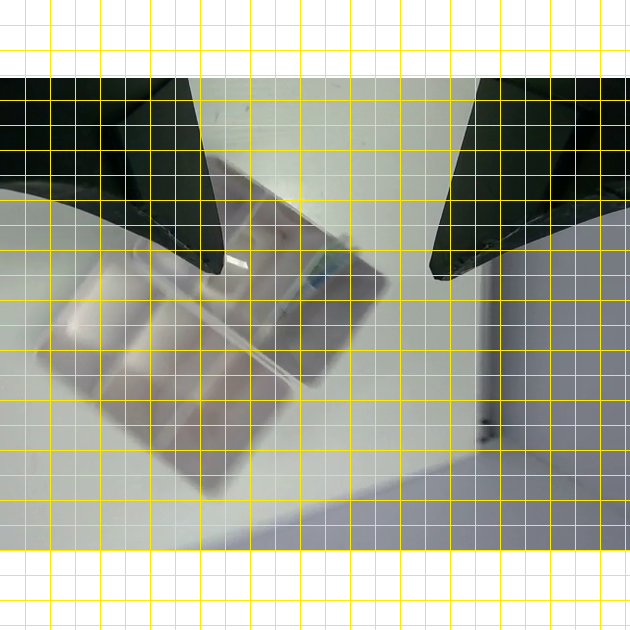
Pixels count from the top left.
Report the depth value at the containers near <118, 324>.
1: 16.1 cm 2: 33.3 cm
2: 33.3 cm
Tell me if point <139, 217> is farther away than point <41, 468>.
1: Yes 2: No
2: No
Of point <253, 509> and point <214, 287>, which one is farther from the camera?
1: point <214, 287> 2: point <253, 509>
2: point <253, 509>
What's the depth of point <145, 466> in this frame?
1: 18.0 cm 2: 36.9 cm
2: 36.9 cm
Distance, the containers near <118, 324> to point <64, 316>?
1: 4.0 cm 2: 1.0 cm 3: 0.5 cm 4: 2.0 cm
1: 4.0 cm
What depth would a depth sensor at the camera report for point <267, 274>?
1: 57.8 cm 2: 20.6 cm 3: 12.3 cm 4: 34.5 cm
4: 34.5 cm
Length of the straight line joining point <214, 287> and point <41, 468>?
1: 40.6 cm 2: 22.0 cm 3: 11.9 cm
2: 22.0 cm
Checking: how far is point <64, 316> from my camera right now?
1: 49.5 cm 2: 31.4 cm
2: 31.4 cm
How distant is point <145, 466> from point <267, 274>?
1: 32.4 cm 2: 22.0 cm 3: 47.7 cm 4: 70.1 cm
2: 22.0 cm
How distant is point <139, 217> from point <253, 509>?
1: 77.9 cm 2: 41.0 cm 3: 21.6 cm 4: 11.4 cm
2: 41.0 cm
